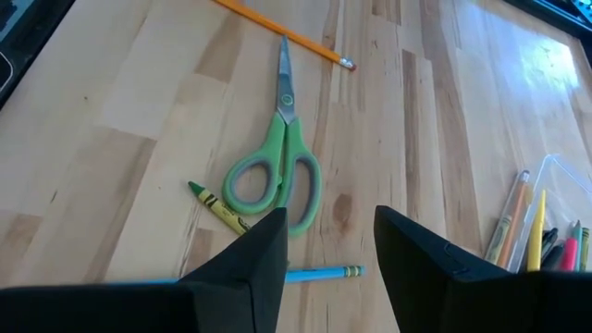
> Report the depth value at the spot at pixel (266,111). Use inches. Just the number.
10.3
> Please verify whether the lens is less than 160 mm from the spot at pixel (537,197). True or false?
False.
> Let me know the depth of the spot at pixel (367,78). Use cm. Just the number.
32.3
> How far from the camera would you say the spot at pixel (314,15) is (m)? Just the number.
0.331
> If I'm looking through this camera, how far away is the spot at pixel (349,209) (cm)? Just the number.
25.6
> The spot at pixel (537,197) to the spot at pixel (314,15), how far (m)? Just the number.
0.334
